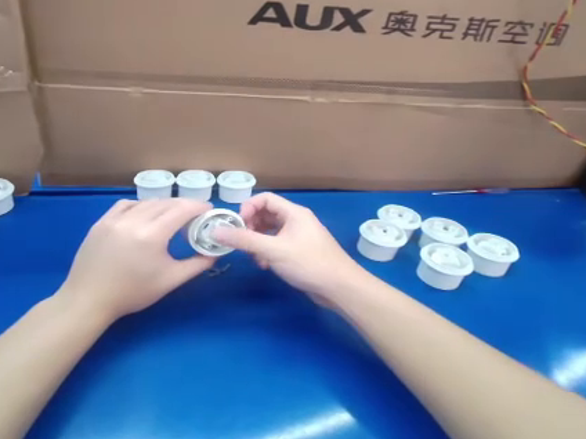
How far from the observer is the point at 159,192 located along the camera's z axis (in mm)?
549

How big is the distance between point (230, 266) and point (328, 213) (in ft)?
0.810

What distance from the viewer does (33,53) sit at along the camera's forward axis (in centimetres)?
40.1

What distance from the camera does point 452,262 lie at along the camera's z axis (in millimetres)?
483

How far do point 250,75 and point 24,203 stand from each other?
34.1 cm

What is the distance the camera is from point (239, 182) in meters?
0.561

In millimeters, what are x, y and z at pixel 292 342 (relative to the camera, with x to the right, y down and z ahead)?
(-3, 121, 401)

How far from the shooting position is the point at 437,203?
686 millimetres

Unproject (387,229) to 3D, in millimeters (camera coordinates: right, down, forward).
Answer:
(98, 9, 500)

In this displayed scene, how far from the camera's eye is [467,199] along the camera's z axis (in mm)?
692

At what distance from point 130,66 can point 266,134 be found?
19.5 centimetres

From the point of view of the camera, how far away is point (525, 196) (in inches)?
27.65

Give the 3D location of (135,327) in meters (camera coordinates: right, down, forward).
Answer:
(-0.130, 0.109, 0.395)

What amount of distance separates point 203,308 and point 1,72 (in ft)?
1.193

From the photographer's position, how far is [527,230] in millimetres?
704

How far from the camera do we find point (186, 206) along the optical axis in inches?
13.81

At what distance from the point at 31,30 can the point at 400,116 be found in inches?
17.61
